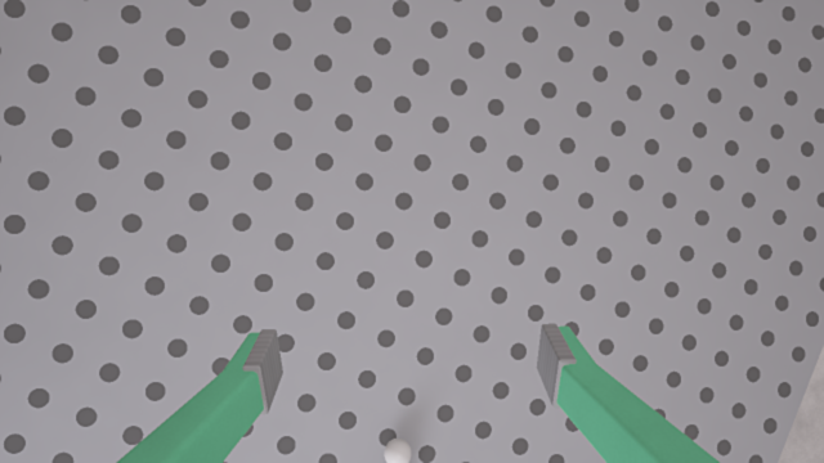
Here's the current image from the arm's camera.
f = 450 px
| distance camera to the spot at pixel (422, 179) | 36.6 cm. |
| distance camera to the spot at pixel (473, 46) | 37.3 cm. |
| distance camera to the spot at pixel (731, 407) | 40.0 cm. |
